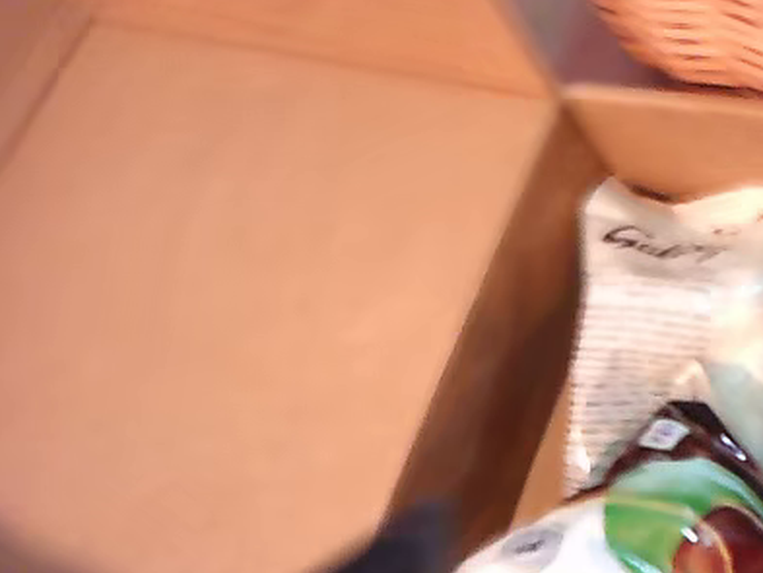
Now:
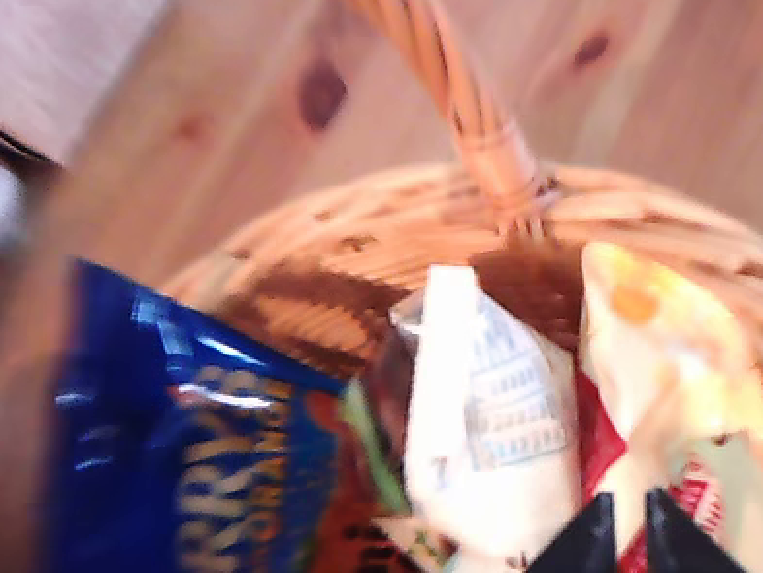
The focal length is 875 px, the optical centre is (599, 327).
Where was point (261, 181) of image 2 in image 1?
out of view
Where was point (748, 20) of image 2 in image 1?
out of view
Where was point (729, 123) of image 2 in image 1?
out of view
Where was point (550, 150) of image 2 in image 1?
out of view
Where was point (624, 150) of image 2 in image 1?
out of view
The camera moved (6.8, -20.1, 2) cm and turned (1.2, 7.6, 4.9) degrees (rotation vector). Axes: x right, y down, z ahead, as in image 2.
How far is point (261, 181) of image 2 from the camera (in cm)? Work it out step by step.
Same point in image 1: out of view, so can't triangulate
Depth by eye: about 40.7 cm
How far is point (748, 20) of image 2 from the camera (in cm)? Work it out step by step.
Same point in image 1: out of view, so can't triangulate
Depth by eye: about 36.7 cm
